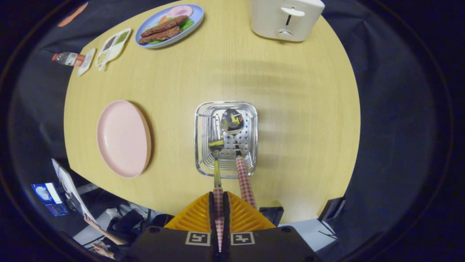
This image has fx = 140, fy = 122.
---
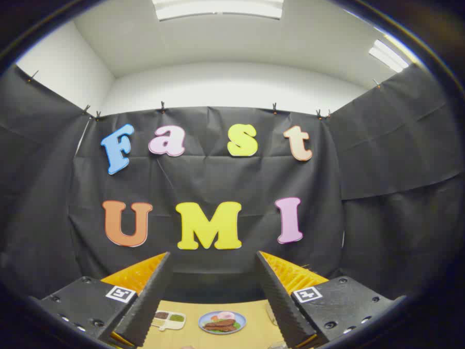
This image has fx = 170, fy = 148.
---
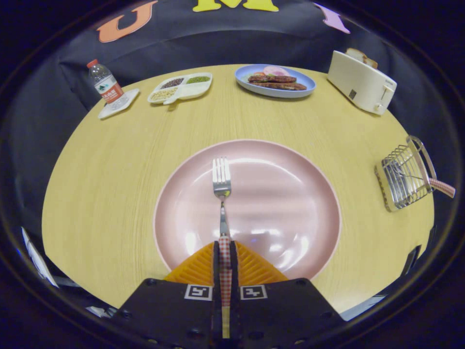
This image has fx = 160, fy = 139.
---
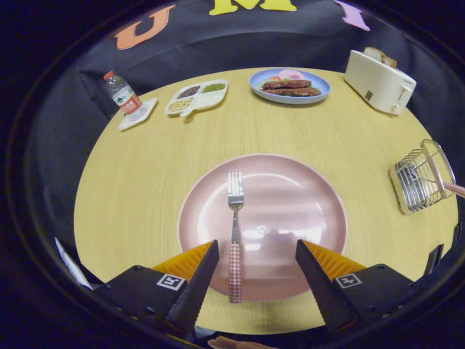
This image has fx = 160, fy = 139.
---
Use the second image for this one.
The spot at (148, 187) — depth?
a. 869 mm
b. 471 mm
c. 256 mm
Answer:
a
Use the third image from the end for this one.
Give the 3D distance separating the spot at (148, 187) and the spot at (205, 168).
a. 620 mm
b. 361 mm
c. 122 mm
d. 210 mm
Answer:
b
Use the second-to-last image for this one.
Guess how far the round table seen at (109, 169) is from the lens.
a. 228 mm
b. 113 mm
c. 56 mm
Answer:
a
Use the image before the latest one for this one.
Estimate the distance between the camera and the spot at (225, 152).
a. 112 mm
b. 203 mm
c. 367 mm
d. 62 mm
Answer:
b
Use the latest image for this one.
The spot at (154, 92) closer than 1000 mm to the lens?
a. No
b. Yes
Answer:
b
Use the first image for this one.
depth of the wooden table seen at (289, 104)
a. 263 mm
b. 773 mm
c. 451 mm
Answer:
a
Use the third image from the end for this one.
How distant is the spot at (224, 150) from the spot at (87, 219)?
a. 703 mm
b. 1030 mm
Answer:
b
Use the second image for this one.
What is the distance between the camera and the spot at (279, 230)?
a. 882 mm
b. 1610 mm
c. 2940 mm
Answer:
a
